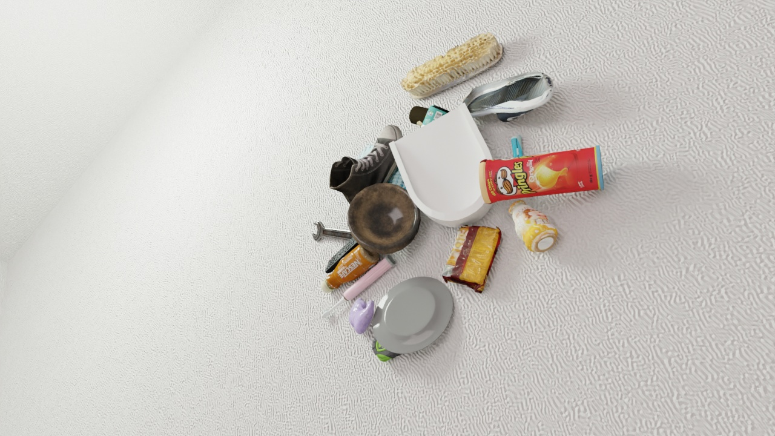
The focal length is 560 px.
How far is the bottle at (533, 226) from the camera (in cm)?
103.7
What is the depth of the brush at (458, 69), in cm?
138.4
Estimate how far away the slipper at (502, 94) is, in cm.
121.3
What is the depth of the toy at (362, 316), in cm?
120.5
